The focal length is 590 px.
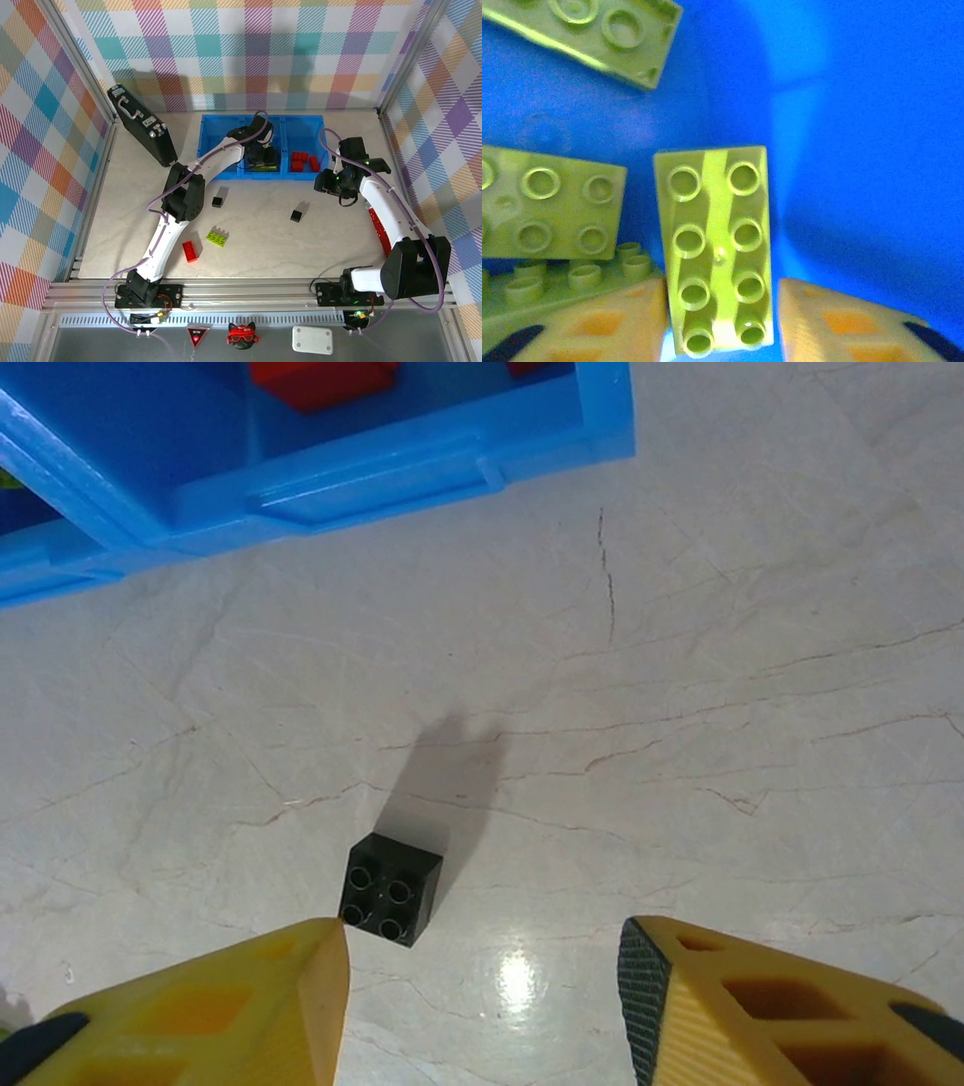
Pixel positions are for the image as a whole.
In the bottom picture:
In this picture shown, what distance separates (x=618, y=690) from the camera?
20.8 cm

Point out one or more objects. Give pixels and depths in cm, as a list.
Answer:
- tiny black lego [392, 887]: 22.1 cm

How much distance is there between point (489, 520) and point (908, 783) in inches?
6.45

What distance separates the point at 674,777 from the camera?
20.7 centimetres

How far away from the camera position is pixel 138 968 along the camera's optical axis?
0.952 ft

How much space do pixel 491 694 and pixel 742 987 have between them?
0.16m

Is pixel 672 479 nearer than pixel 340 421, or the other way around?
pixel 672 479

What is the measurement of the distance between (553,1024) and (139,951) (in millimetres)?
203

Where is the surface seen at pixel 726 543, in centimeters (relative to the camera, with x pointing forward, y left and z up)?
(19.2, -8.2, 5.9)

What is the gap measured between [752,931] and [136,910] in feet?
0.90

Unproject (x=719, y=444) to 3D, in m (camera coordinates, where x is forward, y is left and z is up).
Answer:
(0.189, -0.078, 0.090)

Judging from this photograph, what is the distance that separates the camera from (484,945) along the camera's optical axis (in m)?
0.24

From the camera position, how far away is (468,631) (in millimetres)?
220

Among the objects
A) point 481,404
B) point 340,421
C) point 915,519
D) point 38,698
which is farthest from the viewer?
point 38,698

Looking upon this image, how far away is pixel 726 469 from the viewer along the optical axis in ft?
0.62

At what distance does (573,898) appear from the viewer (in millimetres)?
224

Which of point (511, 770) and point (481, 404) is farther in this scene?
point (511, 770)

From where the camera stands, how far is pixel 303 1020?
72 mm
